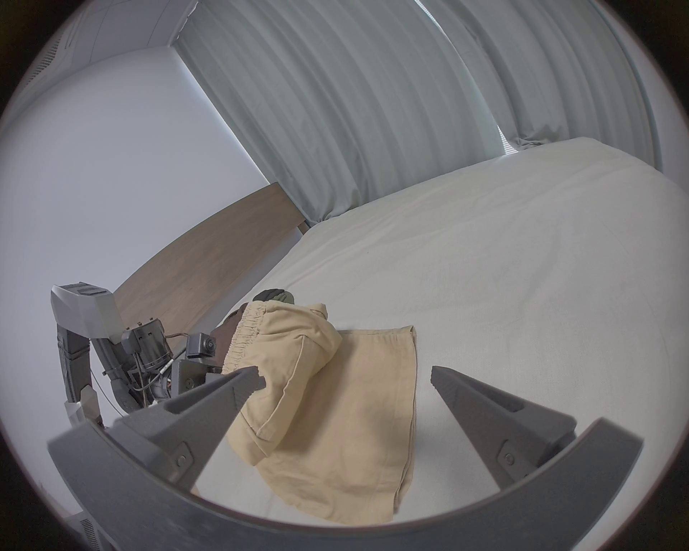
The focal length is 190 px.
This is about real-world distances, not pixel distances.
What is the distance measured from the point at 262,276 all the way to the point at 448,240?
106.3 centimetres

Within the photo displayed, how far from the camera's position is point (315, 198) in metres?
1.341

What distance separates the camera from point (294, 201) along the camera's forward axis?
1.396 metres

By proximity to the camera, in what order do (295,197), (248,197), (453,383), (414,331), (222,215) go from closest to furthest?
1. (453,383)
2. (414,331)
3. (222,215)
4. (248,197)
5. (295,197)

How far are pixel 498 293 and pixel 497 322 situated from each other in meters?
0.053

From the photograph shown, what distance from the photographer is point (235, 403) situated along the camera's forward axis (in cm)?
6.5

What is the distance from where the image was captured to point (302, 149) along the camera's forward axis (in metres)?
1.118

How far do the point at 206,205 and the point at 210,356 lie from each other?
1.157 meters

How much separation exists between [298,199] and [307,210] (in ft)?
0.371

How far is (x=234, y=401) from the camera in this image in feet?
0.211

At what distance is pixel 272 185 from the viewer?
131.1 cm

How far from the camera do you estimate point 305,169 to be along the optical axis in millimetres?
1221

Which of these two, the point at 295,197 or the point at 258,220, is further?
the point at 295,197

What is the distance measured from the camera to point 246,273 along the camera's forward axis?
105.0 centimetres

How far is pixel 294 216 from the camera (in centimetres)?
140.5

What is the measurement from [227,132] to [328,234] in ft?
4.097

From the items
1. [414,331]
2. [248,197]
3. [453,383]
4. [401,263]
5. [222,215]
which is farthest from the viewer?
[248,197]

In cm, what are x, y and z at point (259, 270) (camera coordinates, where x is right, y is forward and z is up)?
(-53.5, 112.7, 3.7)

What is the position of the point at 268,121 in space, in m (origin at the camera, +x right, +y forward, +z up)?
(-0.529, 1.024, 1.089)

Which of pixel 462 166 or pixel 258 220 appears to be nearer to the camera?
pixel 462 166

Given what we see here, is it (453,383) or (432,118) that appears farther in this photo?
(432,118)

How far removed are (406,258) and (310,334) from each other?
0.311 m

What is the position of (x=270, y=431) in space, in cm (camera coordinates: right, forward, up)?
(-7.4, 14.8, -15.8)
